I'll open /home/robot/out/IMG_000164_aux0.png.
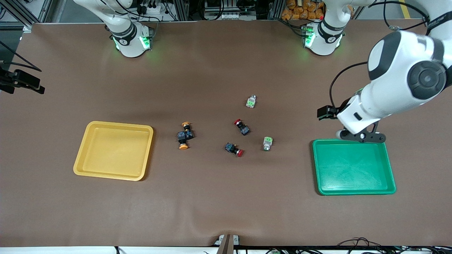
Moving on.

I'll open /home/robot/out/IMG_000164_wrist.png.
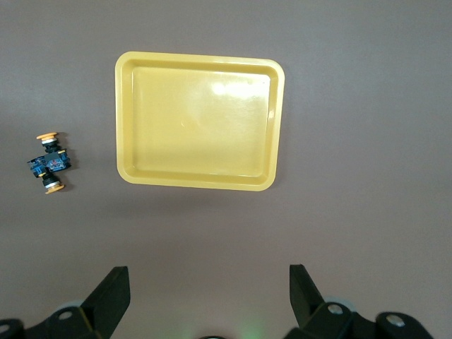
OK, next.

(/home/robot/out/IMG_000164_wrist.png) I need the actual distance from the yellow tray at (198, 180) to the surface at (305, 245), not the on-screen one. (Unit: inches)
Around 11.4 in, point to point.
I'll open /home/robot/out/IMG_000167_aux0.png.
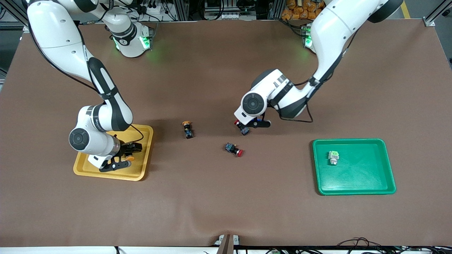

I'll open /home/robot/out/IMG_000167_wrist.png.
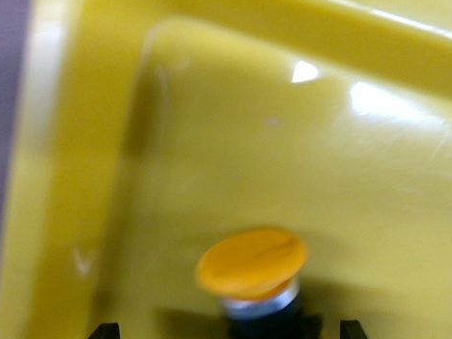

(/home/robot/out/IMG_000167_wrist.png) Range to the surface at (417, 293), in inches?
I'd estimate 5.5 in.
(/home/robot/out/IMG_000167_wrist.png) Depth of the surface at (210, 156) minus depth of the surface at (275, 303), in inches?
Close to 1.0 in.
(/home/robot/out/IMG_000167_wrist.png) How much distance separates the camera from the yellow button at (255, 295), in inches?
I'd estimate 4.7 in.
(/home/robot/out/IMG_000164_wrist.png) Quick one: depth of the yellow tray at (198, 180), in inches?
22.8 in, roughly.
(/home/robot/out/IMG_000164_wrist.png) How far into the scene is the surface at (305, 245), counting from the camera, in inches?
Somewhere near 24.7 in.
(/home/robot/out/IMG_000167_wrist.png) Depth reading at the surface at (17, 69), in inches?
5.9 in.
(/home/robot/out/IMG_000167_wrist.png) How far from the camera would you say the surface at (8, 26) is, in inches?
Close to 5.9 in.
